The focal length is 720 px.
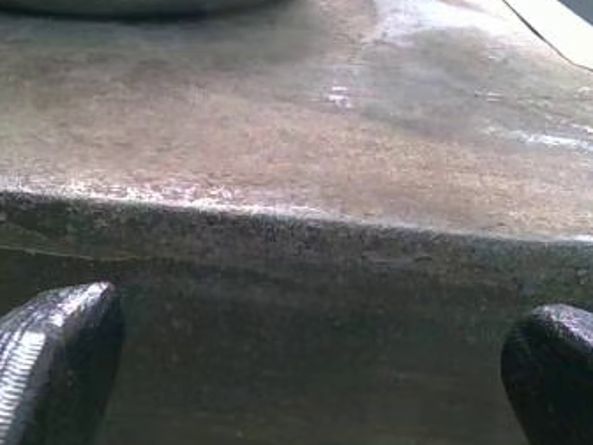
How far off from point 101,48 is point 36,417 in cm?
13.8

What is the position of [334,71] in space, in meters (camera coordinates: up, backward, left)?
(0.040, -0.193, -0.010)

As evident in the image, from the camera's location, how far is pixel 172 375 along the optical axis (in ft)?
0.463

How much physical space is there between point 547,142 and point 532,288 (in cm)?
4.9

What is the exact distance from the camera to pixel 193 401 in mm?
145

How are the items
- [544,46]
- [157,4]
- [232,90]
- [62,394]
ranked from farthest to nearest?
[544,46], [157,4], [232,90], [62,394]

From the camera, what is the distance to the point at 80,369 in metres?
0.080

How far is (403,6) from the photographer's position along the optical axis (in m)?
0.266

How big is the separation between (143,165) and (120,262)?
0.063ft

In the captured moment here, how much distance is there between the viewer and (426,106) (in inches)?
7.03

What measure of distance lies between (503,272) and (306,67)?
8.8 centimetres

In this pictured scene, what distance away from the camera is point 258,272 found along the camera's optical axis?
0.129 meters

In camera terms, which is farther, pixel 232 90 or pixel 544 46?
pixel 544 46

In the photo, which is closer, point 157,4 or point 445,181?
point 445,181

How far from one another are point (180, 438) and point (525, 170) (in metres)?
0.092

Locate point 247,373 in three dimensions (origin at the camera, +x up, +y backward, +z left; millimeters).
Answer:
(-30, -142, 10)

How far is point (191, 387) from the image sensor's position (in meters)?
0.143

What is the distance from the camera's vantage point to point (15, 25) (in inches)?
7.67

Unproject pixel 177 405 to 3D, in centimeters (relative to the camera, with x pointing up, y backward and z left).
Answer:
(-3.8, -14.6, 2.5)

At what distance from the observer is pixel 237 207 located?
12.4 cm

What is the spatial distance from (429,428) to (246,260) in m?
0.057

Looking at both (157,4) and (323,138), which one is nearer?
(323,138)

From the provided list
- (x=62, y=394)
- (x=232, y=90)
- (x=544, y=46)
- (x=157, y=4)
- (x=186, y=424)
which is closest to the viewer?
(x=62, y=394)
